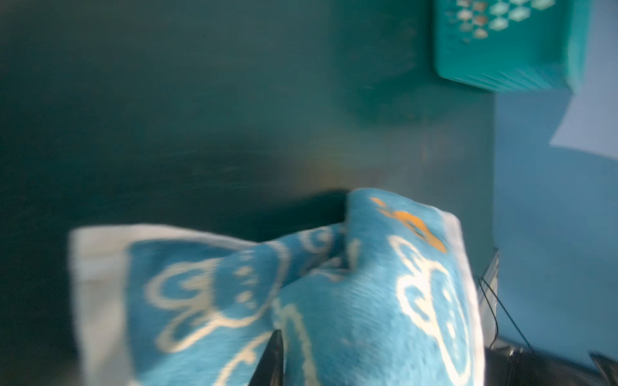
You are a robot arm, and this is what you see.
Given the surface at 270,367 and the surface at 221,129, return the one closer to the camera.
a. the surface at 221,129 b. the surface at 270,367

b

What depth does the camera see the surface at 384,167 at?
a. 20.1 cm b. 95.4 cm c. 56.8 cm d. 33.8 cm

a

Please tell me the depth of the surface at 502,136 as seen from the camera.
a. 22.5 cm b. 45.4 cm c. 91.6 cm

b

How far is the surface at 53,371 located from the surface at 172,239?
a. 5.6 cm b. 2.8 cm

a

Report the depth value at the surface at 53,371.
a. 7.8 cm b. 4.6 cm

a

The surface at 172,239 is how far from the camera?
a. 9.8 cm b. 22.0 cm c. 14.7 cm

a

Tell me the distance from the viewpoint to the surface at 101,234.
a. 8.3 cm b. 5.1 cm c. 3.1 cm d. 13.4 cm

a

